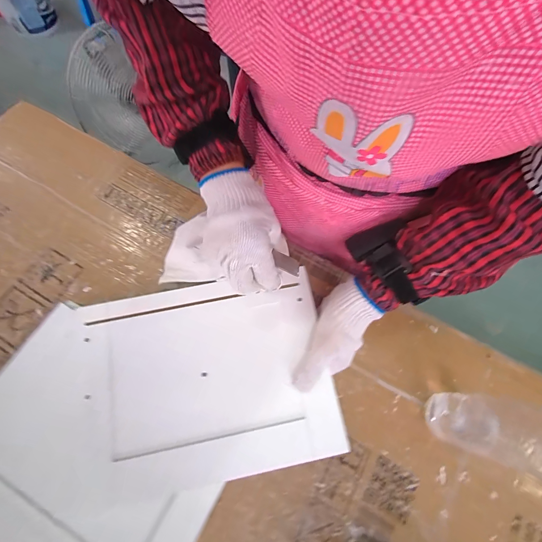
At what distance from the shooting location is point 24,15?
1.52 meters

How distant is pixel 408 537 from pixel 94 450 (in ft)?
1.14

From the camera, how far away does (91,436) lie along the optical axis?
0.32m

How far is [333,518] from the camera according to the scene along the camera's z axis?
1.076ft

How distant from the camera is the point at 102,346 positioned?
351 millimetres

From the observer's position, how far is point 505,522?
1.072ft

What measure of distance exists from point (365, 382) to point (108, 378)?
1.006 feet

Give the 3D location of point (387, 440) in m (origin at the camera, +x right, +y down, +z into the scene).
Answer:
(0.140, 0.203, 0.358)

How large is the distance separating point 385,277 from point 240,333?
0.592ft

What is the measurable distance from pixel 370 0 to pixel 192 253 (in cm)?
31.0

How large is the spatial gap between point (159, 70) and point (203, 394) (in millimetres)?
336

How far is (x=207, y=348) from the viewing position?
35.9 cm

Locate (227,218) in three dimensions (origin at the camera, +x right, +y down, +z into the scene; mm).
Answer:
(-46, -56, 317)

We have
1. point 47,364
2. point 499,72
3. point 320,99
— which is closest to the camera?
point 499,72

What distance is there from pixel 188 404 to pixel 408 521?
10.78 inches

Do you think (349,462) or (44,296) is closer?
(349,462)

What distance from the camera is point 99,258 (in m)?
0.43

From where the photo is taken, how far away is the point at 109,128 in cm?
113.3

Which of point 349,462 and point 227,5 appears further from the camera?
point 349,462

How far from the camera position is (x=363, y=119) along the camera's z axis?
6.48 inches

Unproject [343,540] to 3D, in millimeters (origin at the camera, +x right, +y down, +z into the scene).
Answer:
(78, 291, 322)

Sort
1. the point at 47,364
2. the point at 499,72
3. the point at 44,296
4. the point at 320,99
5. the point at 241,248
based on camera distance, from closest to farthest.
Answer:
the point at 499,72 → the point at 320,99 → the point at 241,248 → the point at 47,364 → the point at 44,296

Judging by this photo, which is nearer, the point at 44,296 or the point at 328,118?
the point at 328,118
